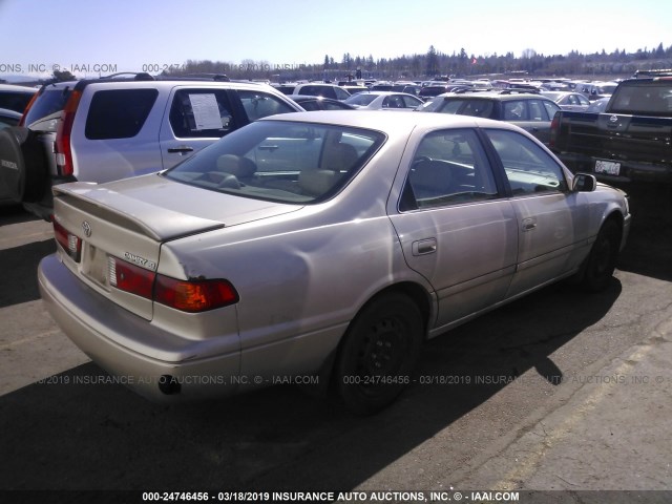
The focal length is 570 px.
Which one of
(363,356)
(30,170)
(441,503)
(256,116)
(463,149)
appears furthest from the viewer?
(256,116)

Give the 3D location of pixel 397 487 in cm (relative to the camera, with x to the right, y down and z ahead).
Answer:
(29, 110, 264)

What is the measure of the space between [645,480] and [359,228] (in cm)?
185

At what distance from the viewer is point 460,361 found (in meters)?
3.90

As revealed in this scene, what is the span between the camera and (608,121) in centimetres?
722

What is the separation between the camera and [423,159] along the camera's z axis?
3404mm

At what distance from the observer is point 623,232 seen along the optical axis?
207 inches

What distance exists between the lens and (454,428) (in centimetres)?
312

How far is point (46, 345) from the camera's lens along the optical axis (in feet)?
12.9

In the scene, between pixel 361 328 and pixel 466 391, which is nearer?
pixel 361 328

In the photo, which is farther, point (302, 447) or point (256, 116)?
point (256, 116)

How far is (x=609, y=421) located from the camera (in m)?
3.24

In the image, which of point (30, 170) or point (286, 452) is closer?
point (286, 452)

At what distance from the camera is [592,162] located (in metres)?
7.44

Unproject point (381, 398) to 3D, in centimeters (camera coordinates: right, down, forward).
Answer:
(26, 83, 322)

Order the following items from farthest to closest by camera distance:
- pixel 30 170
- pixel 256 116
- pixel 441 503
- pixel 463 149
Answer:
1. pixel 256 116
2. pixel 30 170
3. pixel 463 149
4. pixel 441 503

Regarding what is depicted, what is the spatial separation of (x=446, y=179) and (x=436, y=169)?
97 mm

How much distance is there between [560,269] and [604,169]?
348 cm

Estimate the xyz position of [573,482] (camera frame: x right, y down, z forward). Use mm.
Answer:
(1139, 1104, 2717)

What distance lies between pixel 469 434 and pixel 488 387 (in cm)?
56

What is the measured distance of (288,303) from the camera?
2.57 m

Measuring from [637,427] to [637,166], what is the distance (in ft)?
15.6

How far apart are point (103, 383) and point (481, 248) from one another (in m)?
2.47
